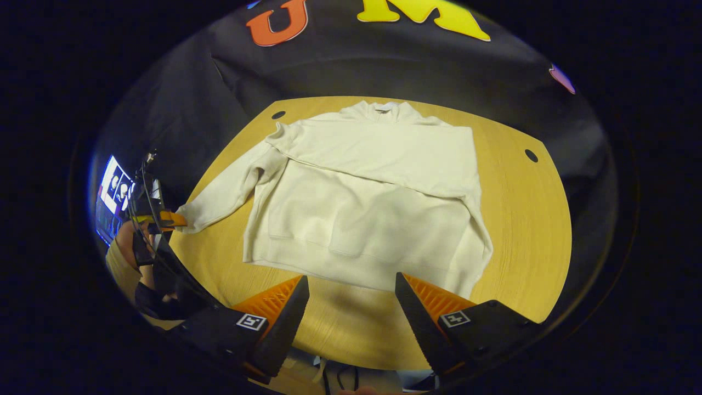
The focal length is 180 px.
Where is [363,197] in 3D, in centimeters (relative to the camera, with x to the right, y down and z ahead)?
(1.9, -0.8, 30.1)

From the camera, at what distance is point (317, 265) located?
0.813 ft

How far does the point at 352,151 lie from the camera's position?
0.362 m

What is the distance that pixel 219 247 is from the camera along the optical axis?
11.54 inches

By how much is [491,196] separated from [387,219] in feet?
0.763

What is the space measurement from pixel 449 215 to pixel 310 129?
39.8 centimetres

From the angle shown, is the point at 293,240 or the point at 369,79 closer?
the point at 293,240

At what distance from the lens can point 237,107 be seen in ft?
2.105

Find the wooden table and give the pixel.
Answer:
(521, 220)

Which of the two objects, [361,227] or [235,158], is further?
[235,158]

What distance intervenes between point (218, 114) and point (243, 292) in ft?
2.980

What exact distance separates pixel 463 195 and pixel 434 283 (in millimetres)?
166

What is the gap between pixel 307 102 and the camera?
21.86 inches

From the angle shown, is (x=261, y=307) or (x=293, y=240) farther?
(x=293, y=240)

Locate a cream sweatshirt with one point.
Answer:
(362,220)

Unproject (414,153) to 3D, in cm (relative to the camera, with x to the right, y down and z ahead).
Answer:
(13.0, -11.5, 33.8)

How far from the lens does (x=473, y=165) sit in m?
0.296

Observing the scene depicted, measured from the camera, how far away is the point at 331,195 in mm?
290

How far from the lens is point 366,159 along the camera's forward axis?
0.342 meters
